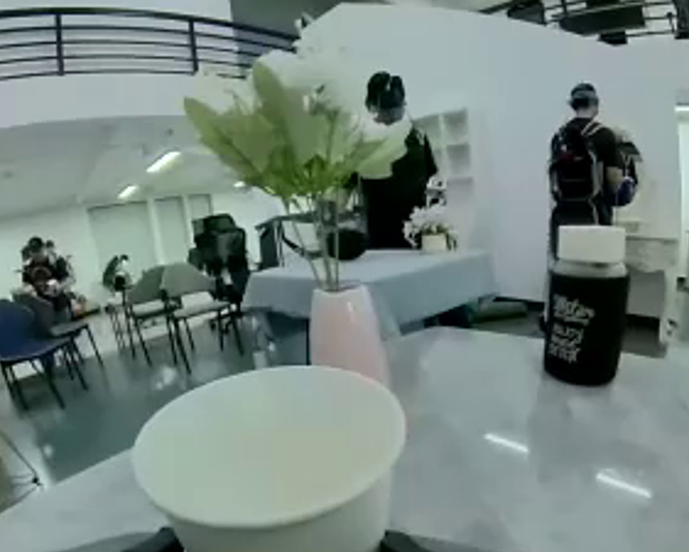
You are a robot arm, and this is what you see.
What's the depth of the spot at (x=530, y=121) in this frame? approx. 308.3 cm
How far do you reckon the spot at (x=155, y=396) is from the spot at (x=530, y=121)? approx. 364.0 cm
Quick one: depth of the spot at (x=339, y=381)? approx. 9.6 cm
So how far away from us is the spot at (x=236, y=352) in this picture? approx. 283.5 cm
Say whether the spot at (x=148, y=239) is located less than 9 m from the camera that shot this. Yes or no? yes
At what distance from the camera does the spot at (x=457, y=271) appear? approx. 133.9 cm
